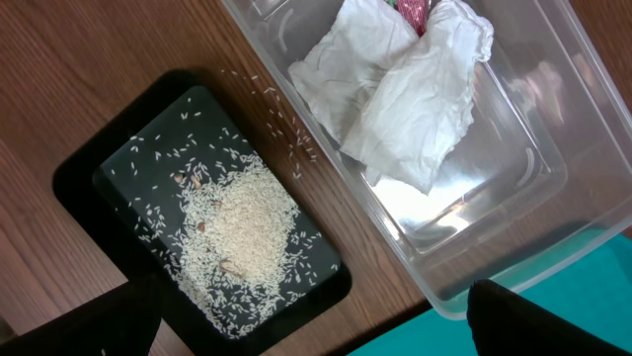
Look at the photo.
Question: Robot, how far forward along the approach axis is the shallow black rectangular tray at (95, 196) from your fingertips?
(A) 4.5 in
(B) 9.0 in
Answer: (B) 9.0 in

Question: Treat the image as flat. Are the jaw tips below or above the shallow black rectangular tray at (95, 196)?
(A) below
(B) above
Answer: (A) below

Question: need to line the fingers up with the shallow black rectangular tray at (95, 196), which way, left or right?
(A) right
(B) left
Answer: (B) left

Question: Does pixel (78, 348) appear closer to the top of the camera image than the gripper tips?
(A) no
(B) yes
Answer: (A) no

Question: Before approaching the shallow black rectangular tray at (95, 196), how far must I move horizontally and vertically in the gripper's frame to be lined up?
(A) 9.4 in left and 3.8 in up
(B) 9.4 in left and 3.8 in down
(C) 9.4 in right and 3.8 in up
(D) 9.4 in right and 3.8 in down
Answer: (B) 9.4 in left and 3.8 in down

